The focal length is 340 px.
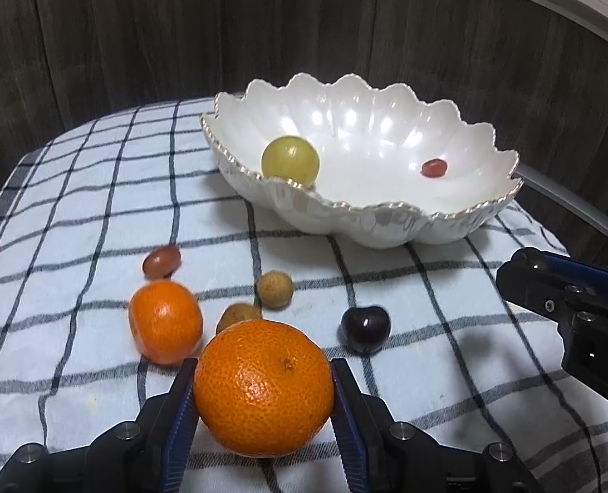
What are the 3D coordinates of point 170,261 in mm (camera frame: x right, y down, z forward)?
(-89, 9, 218)

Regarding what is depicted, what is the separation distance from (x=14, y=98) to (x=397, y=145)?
579mm

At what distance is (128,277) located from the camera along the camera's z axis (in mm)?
213

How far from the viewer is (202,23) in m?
0.65

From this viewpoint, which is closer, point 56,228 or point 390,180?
point 56,228

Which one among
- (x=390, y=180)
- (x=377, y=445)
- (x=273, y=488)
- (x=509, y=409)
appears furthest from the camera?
(x=390, y=180)

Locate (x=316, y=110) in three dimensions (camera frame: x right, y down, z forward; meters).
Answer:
(0.018, -0.160, 0.381)

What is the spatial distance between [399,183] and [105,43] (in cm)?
57.4

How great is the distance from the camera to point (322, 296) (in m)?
0.22

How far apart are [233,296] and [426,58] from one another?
22.62 inches

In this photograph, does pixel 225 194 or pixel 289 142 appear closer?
pixel 289 142

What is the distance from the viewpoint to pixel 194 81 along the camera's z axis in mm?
724

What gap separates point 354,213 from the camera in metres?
0.19

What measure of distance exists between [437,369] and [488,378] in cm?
3.6

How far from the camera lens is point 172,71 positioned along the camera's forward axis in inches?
25.62

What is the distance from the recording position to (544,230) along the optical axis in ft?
0.98

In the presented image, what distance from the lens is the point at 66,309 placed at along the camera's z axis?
0.18 metres

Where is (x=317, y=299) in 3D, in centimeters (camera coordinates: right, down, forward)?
(0.9, 3.4, 21.5)

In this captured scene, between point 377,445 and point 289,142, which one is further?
point 289,142

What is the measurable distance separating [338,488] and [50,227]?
295 mm

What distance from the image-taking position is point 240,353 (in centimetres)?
9.4

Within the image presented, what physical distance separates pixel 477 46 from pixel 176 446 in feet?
2.19

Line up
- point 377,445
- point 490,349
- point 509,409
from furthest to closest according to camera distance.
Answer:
point 490,349 → point 509,409 → point 377,445
